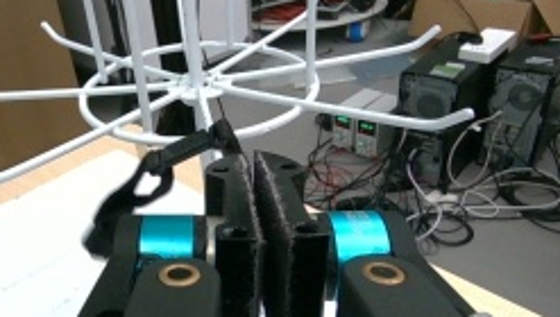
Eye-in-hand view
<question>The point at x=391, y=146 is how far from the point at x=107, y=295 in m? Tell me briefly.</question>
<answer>Between the point at x=107, y=295 and the point at x=391, y=146, the distance is 1.69m.</answer>
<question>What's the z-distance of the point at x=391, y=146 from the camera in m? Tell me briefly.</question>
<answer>From the viewpoint of this photo, the point at x=391, y=146 is 1.71m away.</answer>
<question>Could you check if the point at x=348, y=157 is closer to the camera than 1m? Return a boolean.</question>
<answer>False</answer>
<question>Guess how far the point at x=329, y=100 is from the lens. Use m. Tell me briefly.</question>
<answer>The distance from the camera to the point at x=329, y=100 is 2.26m.</answer>
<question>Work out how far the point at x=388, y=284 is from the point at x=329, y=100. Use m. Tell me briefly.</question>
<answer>The estimated distance from the point at x=329, y=100 to the point at x=388, y=284 is 2.22m.</answer>
